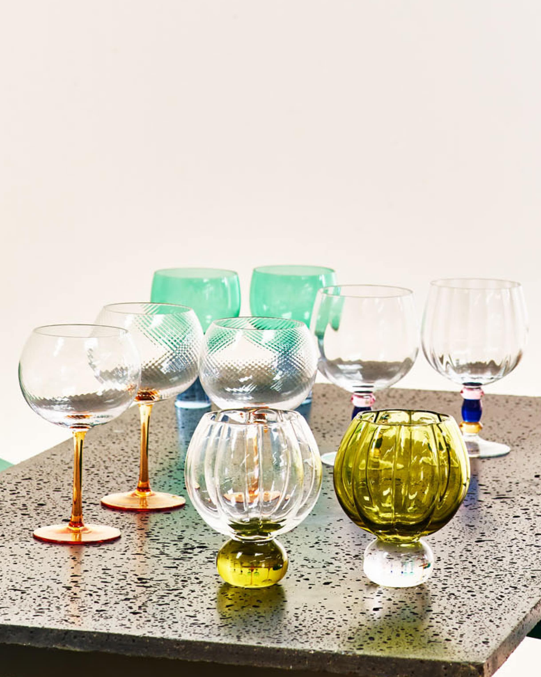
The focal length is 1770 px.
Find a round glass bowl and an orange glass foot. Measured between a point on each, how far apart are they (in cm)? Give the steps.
Round glass bowl: at (252, 487), depth ≈ 141.3 cm
Orange glass foot: at (76, 535), depth ≈ 154.3 cm
Difference in the image plane ≈ 16.4 cm
Depth difference = 154.3 − 141.3 = 13.0 cm
Straight-line distance = √(difference in the image plane² + depth difference²) = √(16.4² + 13.0²) = 20.9 cm
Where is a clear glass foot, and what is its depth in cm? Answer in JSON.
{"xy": [398, 563], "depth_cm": 144.3}
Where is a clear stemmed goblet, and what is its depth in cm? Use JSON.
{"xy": [78, 399], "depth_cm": 153.2}
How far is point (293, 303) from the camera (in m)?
2.126
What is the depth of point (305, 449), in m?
1.437
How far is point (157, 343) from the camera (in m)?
1.688
